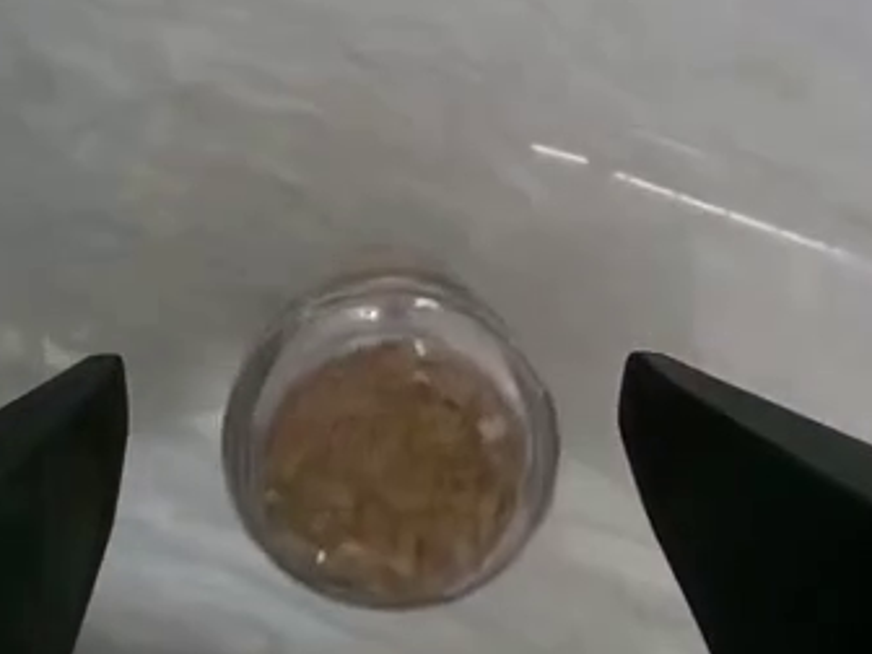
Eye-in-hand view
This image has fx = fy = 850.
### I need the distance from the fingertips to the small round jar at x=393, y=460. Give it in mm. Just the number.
11

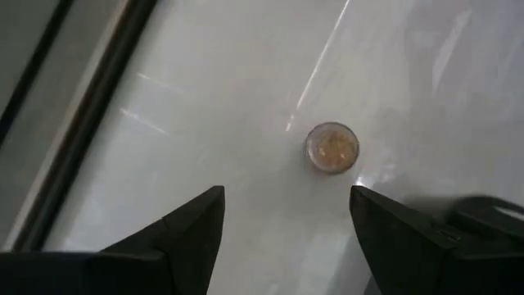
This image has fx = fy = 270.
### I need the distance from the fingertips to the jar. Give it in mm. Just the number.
86

